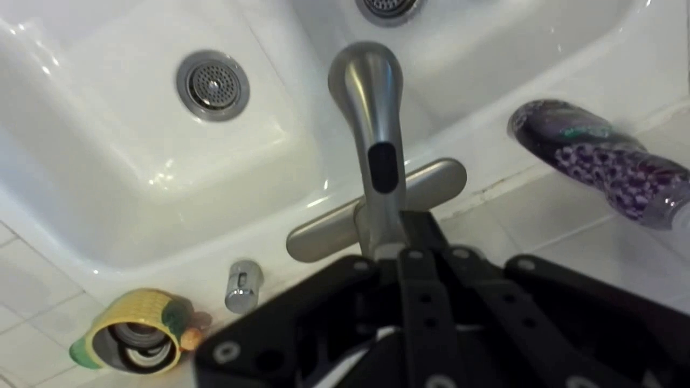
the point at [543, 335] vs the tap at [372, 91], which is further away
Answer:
tap at [372, 91]
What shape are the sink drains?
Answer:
The sink drains are round.
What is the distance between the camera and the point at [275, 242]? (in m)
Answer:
0.552
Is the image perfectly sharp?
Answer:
No, the image looks a little soft and grainy.
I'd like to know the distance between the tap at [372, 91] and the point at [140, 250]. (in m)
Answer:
0.488
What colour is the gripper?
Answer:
Mostly black
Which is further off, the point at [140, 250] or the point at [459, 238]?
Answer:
point at [140, 250]
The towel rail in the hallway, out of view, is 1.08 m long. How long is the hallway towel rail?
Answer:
1.08 m
